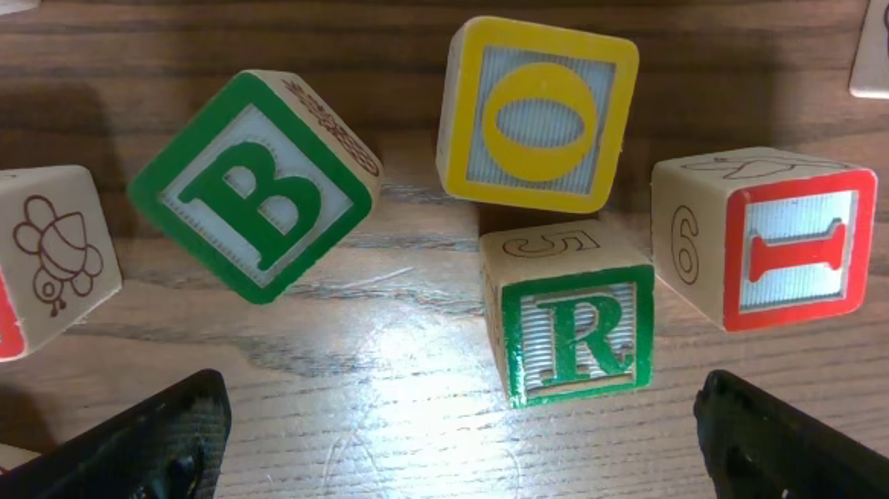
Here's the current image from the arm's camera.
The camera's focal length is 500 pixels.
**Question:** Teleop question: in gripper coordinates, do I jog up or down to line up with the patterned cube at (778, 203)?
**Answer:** Up.

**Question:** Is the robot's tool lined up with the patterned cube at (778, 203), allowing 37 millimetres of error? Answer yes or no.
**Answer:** No.

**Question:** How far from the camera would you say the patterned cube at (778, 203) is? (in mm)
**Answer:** Approx. 90 millimetres.

